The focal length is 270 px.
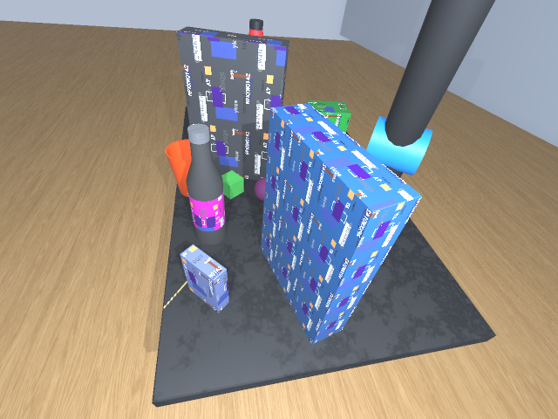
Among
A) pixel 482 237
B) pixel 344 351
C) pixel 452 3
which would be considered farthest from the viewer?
pixel 482 237

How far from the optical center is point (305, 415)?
84.5cm

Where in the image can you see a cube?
(232, 184)

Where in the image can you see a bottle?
[205, 188]

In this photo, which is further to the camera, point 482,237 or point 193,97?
point 482,237

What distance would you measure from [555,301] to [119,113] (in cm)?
288.2

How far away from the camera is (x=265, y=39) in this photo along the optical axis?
1.646 feet

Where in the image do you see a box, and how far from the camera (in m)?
[327, 216], 0.282 m

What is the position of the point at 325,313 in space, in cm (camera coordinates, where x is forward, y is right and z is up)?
(34.3, 5.9, -13.1)

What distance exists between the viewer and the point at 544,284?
4.247 feet

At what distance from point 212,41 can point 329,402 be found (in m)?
1.039

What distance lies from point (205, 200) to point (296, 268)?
188mm

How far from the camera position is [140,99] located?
7.638 ft

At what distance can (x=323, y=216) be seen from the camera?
28.8cm

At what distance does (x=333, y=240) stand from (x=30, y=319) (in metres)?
1.228

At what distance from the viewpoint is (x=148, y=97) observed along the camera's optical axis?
2.366 metres

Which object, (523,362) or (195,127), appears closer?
(195,127)

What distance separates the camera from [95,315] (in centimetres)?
100.6

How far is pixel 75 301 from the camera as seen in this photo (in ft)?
3.399

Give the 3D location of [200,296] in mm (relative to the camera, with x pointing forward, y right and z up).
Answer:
(447, -130, -142)
